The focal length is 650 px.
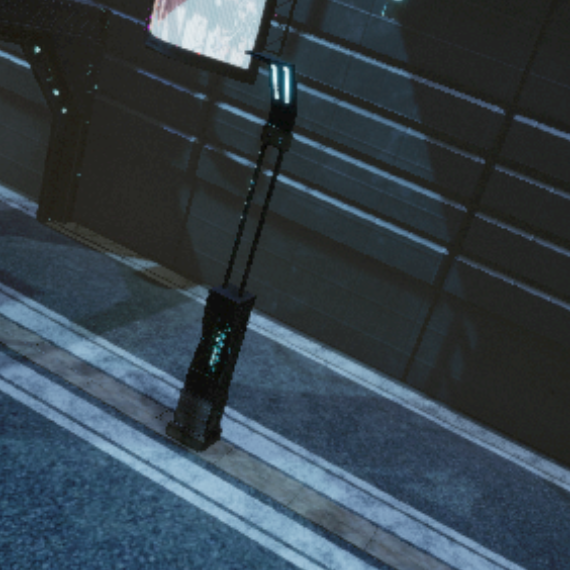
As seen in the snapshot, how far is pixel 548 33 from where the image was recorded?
10764 millimetres

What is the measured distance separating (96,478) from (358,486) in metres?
3.77

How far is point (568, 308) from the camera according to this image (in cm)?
1132

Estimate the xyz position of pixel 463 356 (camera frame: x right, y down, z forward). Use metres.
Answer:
(3.69, 1.46, 12.73)

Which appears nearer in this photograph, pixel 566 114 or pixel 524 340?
pixel 566 114

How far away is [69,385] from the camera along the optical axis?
1069 centimetres

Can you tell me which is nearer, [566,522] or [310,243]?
[566,522]

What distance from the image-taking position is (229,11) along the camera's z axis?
1354cm

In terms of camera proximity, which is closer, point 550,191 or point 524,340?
point 550,191

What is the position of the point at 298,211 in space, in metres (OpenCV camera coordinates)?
(0.37, -1.53, 13.65)

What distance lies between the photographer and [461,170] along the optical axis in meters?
11.8

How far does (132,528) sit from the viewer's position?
8.28m

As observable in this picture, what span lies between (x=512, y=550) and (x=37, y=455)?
22.6 ft

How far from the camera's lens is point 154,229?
15.8 meters

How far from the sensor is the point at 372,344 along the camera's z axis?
13672 mm

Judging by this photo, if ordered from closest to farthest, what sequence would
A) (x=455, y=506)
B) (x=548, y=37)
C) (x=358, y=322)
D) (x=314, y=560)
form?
(x=314, y=560), (x=455, y=506), (x=548, y=37), (x=358, y=322)

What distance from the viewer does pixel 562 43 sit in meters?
10.7

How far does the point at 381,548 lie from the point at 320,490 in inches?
52.8

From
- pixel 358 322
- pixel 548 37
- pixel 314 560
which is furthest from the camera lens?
pixel 358 322

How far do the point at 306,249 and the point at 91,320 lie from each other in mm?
4388

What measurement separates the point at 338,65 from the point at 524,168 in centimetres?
412

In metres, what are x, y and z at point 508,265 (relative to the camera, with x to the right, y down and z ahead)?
(4.26, -0.37, 11.71)

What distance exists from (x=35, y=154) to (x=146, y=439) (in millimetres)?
9767
